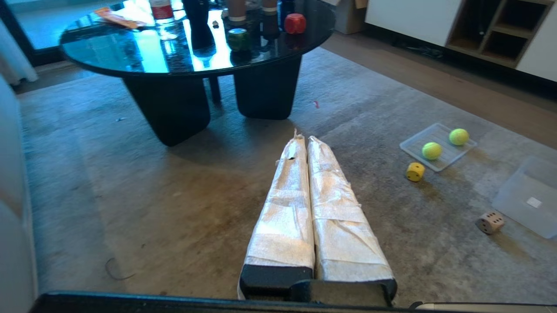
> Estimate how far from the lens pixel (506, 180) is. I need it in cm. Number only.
99.6
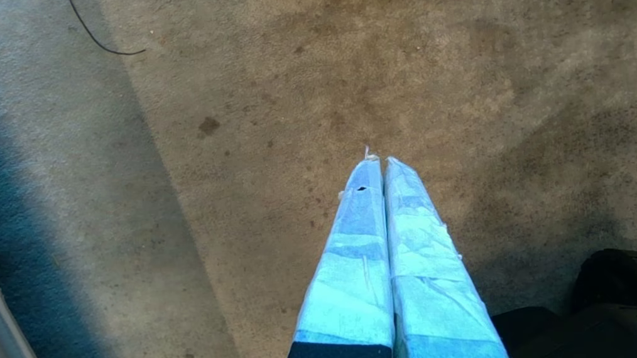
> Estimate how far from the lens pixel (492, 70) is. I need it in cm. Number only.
45.0
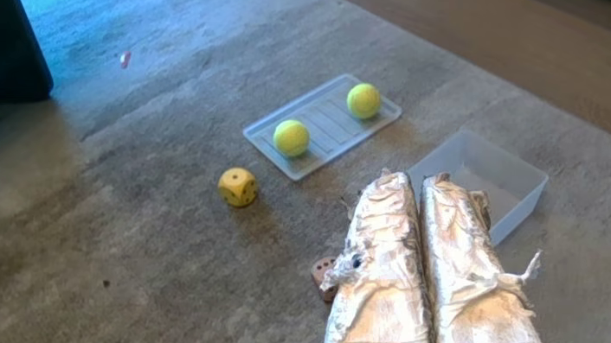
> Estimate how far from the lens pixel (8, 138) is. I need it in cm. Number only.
124.2
